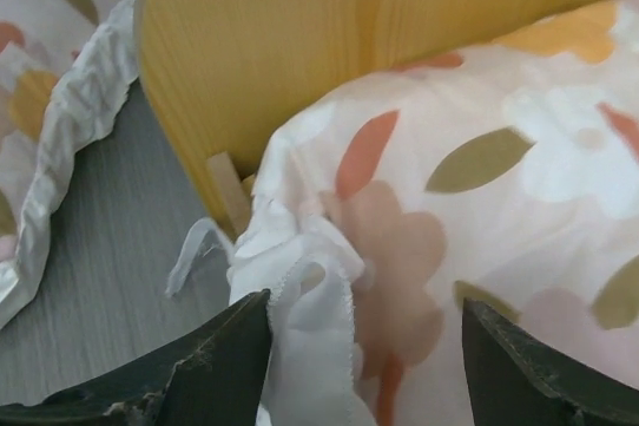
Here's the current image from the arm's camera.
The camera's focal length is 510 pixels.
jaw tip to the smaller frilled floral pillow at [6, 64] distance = 26.5 cm
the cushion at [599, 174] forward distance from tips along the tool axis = 4.6 cm
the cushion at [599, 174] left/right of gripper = right
